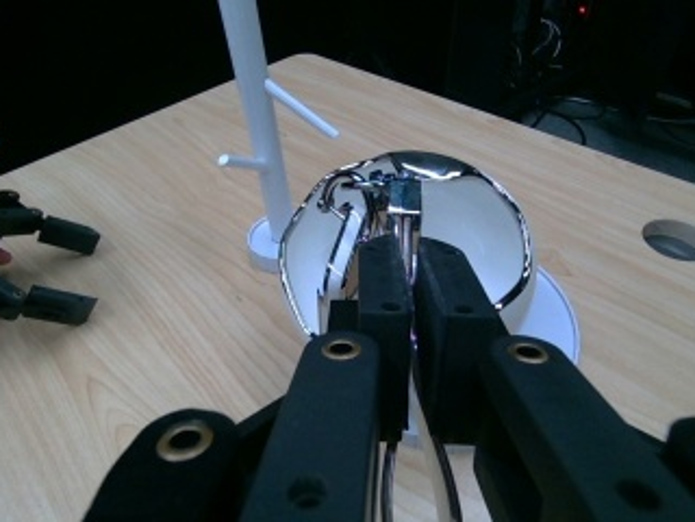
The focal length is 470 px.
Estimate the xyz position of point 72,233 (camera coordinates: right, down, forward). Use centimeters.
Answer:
(-21.7, -2.1, 38.1)

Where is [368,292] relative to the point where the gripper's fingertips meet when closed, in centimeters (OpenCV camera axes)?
(-1.0, -0.3, -2.5)

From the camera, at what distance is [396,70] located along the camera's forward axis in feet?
4.997

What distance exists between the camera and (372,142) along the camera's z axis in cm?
49.3

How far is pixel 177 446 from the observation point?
0.061 meters

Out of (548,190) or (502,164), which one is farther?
(502,164)

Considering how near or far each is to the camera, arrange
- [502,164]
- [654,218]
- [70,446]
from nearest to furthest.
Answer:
[70,446] < [654,218] < [502,164]

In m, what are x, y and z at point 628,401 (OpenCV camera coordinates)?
(0.163, 0.081, 0.265)

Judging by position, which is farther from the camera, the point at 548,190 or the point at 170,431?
the point at 548,190

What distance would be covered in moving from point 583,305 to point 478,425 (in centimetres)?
27.5

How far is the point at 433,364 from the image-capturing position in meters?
0.083

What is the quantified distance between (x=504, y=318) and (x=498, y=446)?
14.7 centimetres

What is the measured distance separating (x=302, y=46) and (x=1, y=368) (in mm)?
1131

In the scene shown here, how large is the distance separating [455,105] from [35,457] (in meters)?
0.493

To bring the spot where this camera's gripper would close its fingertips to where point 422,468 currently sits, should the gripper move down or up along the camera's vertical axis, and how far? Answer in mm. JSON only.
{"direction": "down", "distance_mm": 102}

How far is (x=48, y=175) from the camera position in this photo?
497mm

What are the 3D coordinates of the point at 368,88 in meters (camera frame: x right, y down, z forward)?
(0.026, -0.214, 0.584)

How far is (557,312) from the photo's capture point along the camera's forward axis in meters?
0.298

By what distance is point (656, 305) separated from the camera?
31.2 centimetres

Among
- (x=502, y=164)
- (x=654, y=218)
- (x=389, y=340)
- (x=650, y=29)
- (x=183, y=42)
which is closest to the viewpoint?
(x=389, y=340)

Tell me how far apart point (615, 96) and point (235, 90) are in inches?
57.27

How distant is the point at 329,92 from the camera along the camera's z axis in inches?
22.90

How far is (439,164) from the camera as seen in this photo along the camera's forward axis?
0.246 m

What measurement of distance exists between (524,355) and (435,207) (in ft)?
0.618

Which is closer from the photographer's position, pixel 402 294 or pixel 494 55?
pixel 402 294

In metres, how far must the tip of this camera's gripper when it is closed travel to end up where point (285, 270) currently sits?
0.141

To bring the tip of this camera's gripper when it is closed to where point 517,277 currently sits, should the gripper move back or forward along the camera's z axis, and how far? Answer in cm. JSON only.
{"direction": "forward", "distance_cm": 11.1}
